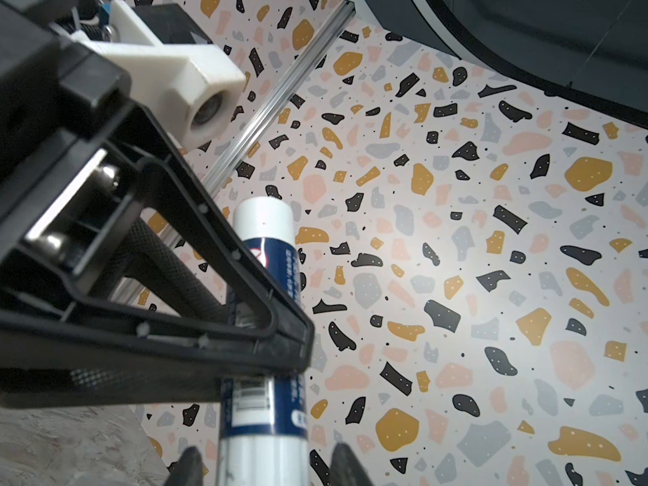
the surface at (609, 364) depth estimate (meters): 0.585
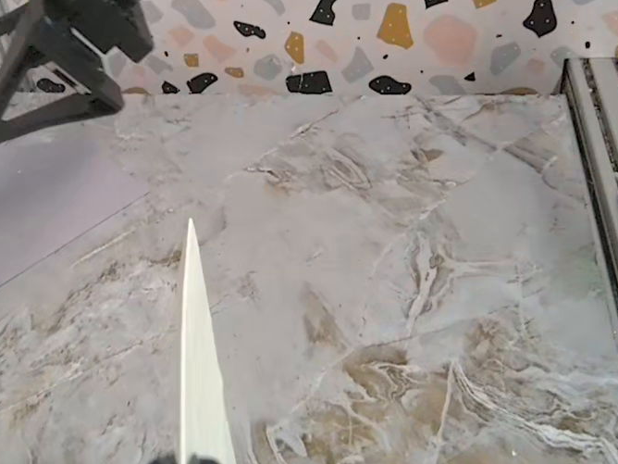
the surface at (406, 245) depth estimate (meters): 0.544
